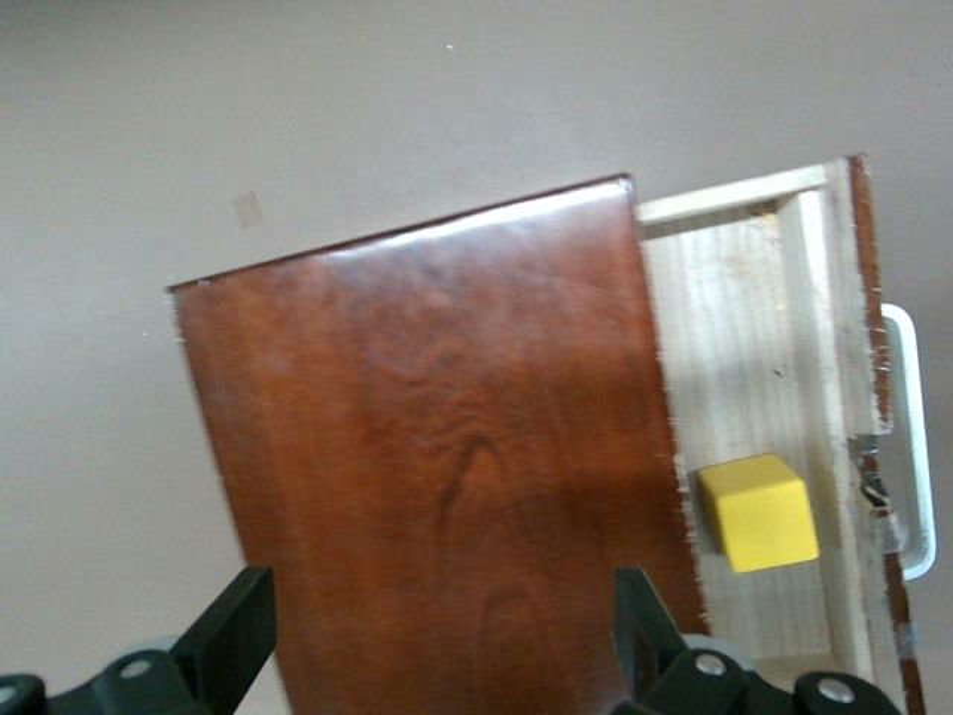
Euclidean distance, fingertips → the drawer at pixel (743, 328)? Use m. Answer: around 0.292 m
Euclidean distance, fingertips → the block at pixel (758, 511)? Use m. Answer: around 0.233 m
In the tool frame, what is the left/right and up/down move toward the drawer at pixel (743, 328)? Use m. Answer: right by 0.181 m, up by 0.067 m
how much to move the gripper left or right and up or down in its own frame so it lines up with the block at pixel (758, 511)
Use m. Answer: right by 0.167 m, down by 0.035 m
